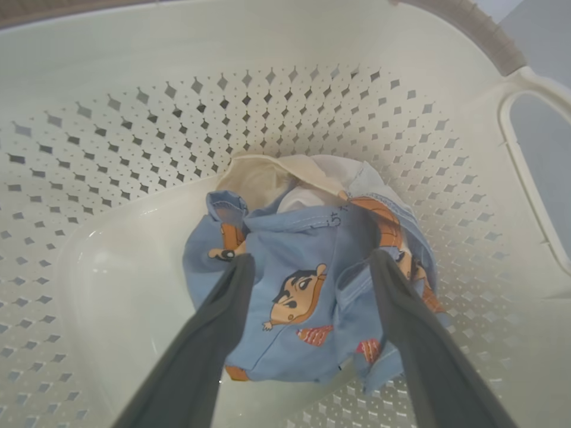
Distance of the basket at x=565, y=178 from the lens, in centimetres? Looking through the camera, the basket at x=565, y=178 is about 27.1 centimetres away.
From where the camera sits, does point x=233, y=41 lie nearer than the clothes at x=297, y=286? Yes.
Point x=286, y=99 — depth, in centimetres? The distance between the lens and point x=286, y=99 is 14.4 centimetres.
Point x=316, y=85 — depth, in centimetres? The depth of point x=316, y=85 is 13.9 centimetres.
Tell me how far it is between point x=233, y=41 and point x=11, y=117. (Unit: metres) From point x=233, y=41 to point x=11, y=117 it is 0.078 metres.
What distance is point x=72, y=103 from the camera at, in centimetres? Looking through the camera, point x=72, y=103 is about 10.7 centimetres away.
